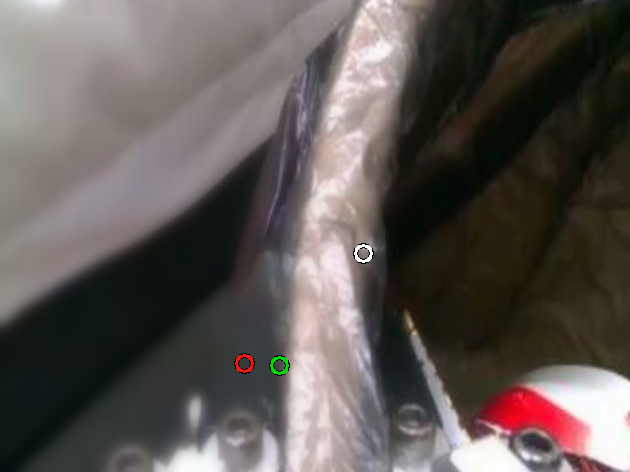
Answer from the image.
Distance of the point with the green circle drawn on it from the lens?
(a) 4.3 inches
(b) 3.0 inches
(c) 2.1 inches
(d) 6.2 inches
a
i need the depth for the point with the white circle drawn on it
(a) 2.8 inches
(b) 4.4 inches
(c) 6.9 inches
b
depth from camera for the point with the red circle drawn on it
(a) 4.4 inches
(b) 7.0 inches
a
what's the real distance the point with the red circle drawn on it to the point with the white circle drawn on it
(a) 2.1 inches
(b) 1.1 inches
b
